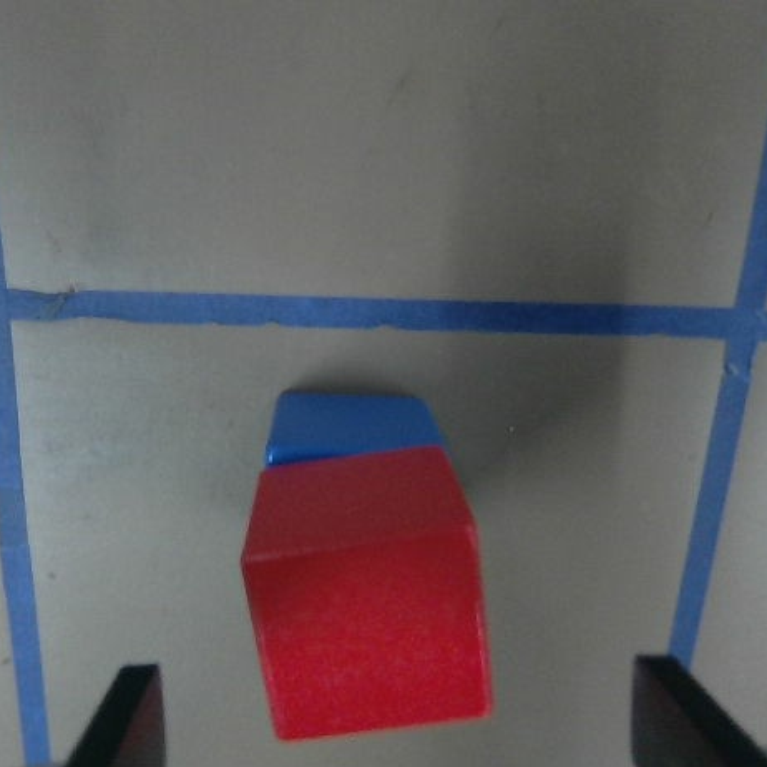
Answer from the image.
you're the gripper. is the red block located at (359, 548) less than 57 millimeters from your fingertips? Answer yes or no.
Yes
